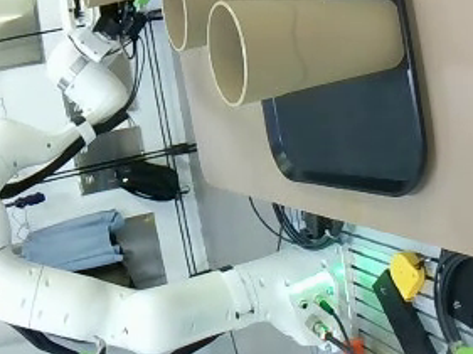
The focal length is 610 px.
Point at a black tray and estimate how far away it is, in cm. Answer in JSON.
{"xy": [350, 135], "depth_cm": 64.8}
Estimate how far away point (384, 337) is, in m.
0.97
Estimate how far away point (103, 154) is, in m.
4.33
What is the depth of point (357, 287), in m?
1.01
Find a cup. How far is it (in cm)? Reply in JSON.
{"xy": [275, 48], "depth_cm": 45.8}
